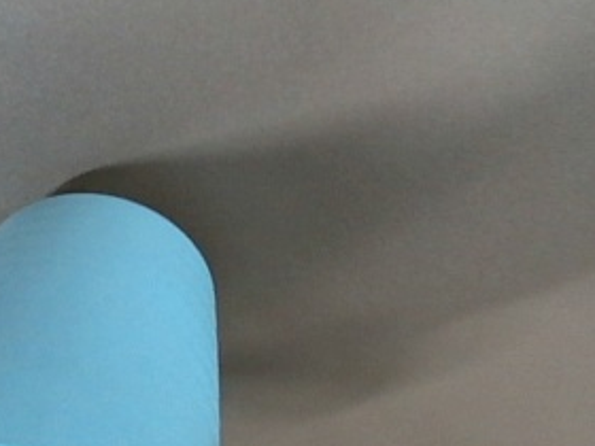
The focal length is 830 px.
Q1. Let me check the distance from the spot at (236, 296) to the paler blue plastic cup located at (39, 413). In centimeters, please.
A1. 8.8 cm

Q2. Does the spot at (236, 296) appear deeper in the image than the paler blue plastic cup located at (39, 413)? Yes or no?
A2. yes

Q3. In this picture, how far from the camera is the spot at (283, 177) (centimeters)?
A3. 19.4 cm

Q4. Could you estimate how far the spot at (338, 266) is from the camera (centimeters)?
A4. 20.5 cm

Q5. distance from the spot at (283, 177) to the spot at (338, 266) (centimeters)?
A5. 2.8 cm

Q6. What distance is the spot at (179, 183) from the camera at (centimeters)?
A6. 19.5 cm

Q7. Depth check: which is nearer the camera, the spot at (239, 372) or the spot at (190, 13)?
A7. the spot at (190, 13)

